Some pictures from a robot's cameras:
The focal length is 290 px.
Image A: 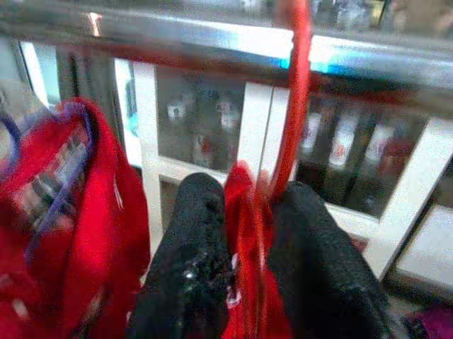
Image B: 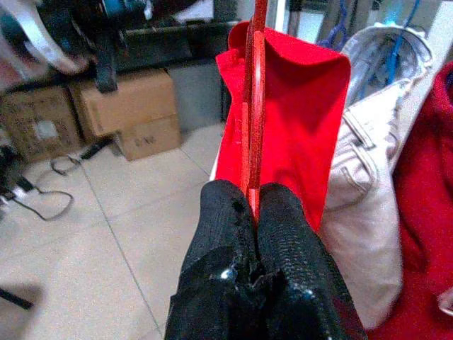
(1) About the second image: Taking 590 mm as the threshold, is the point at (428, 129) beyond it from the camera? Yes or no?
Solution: No
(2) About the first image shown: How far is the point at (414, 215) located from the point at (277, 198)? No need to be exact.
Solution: 725 mm
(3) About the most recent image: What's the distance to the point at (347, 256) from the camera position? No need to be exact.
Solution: 411 mm
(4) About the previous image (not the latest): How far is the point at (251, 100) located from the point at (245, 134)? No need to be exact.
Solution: 97 mm
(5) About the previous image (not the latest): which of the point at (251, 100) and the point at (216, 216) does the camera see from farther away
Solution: The point at (251, 100)
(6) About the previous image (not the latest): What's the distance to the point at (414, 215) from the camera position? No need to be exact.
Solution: 667 mm
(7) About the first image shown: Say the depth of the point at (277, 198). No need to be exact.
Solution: 87 mm
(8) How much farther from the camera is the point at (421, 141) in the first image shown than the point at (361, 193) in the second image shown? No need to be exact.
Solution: 229 mm
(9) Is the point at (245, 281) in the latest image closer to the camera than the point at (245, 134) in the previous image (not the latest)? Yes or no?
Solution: Yes
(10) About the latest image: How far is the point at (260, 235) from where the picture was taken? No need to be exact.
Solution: 70 mm
